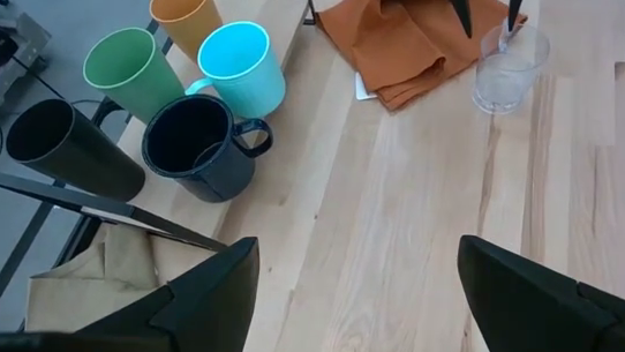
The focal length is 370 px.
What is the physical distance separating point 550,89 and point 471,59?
11.1 centimetres

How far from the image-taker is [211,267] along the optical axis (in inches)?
3.29

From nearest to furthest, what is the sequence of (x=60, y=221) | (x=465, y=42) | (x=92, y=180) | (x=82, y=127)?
1. (x=82, y=127)
2. (x=92, y=180)
3. (x=465, y=42)
4. (x=60, y=221)

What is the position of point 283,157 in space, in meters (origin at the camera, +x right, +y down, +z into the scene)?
(-0.040, -0.025, 0.518)

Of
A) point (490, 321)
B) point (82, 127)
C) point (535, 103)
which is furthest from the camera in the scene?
point (535, 103)

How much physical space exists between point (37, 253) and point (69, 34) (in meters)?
1.360

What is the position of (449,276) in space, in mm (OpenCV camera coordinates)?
(151, 111, 402)

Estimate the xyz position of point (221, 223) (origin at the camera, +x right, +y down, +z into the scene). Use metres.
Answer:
(-0.108, 0.057, 0.450)

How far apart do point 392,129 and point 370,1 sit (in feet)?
0.620

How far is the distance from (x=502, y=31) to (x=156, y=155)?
428 millimetres

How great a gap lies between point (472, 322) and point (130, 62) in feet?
1.592

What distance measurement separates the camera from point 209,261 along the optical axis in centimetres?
8.8

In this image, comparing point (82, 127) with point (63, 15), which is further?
point (63, 15)

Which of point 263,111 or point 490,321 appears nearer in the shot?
point 490,321

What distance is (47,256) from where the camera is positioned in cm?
159.4

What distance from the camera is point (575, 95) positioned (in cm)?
46.8

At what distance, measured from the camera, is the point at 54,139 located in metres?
0.422

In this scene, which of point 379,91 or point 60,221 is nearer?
point 379,91

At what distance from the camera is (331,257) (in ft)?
1.441

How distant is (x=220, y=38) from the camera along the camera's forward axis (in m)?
0.456

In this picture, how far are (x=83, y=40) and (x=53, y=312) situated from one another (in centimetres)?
224.7

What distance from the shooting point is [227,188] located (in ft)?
1.417

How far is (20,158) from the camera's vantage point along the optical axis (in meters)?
0.376
